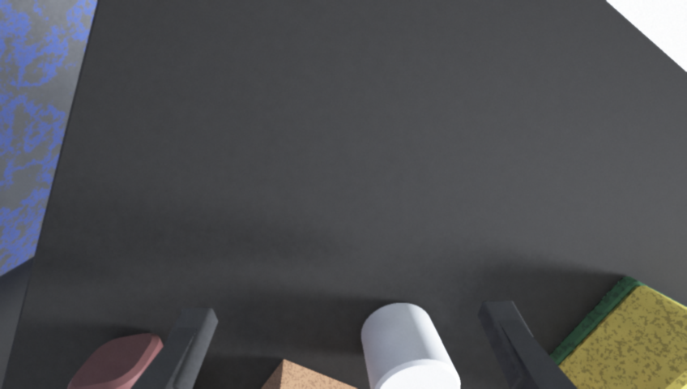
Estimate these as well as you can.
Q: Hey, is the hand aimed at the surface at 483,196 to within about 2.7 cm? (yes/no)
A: No.
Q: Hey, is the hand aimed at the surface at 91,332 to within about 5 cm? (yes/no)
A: No.
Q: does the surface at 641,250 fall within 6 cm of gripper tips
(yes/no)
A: No.
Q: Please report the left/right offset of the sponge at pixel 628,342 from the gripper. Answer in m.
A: About 0.127 m right, I think.
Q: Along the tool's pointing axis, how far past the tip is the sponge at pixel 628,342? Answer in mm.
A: 7 mm from the fingertips.
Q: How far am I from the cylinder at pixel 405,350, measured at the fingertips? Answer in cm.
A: 2.9 cm, roughly.
